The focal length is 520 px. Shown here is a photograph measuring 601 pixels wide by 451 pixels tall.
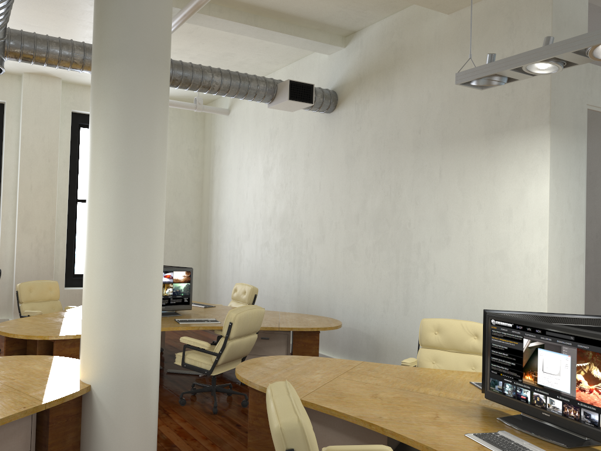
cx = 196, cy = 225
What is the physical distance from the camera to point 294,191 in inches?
312

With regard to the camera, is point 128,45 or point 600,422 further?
point 128,45

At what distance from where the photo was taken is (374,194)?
6.42m

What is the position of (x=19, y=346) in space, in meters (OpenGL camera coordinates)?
(-1.84, -1.26, -5.42)

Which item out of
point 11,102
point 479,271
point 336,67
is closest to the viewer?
point 479,271

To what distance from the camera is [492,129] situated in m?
5.05

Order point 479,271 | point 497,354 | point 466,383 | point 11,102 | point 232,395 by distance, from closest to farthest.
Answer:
point 497,354
point 466,383
point 479,271
point 232,395
point 11,102

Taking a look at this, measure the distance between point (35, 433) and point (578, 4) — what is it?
5.77 m

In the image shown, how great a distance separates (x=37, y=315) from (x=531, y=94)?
17.7 ft

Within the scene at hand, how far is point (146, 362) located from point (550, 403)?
220 cm

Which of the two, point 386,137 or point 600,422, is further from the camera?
point 386,137

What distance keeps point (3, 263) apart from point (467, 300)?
724 centimetres

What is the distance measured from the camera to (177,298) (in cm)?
626

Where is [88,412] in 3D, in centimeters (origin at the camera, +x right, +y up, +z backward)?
(-67, -116, -322)

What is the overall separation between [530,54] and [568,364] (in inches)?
79.1

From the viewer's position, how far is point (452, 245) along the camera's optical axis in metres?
5.40

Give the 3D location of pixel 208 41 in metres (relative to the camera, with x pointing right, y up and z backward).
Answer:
(0.17, 2.59, -7.33)

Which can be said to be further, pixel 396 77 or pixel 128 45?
pixel 396 77

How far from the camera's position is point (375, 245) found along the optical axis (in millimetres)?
6372

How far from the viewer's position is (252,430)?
11.4 ft

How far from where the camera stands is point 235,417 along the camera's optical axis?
4886 millimetres

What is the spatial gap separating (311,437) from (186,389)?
12.9 ft

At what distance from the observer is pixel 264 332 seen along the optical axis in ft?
19.4
